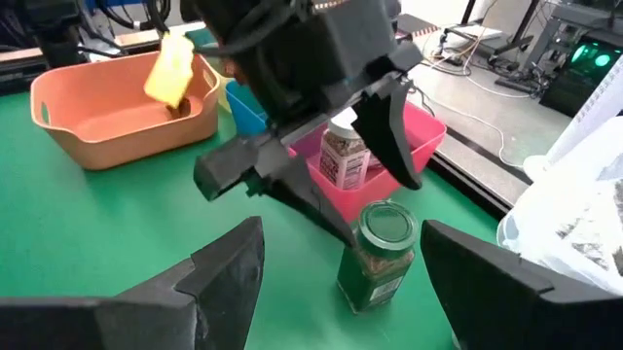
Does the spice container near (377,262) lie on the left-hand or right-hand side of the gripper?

right

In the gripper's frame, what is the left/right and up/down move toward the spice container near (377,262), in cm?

3.4 to the right, 8.6 down

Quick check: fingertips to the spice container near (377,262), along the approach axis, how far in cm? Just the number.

10.1

